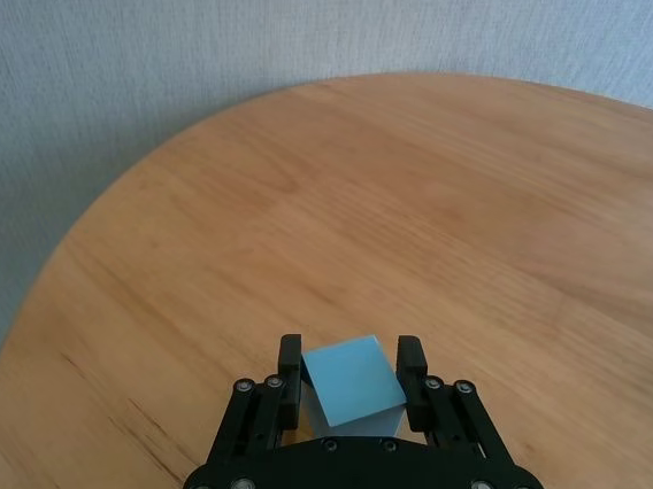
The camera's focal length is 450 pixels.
Q: depth of pixel column 98, row 285
(Unit: m)
A: 0.222
Q: What distance is the light blue cube at column 354, row 380 from the camera at? (Unit: m)
A: 0.156
Q: Does pixel column 290, row 43 appear closer to the camera than pixel column 370, row 466 in this picture? Yes or no?
A: no
Q: quick check: pixel column 333, row 178 or pixel column 586, row 136 closer to cam?
A: pixel column 333, row 178
Q: Please determine how far apart pixel column 586, row 136 and the light blue cube at column 354, row 380 are. (Unit: m)
A: 0.341
Q: Find the real distance, not the image one, between pixel column 138, row 67 and pixel column 370, row 466. (Unit: m)
A: 0.346
Q: Range to pixel column 138, row 67? (Unit: m)
A: 0.349
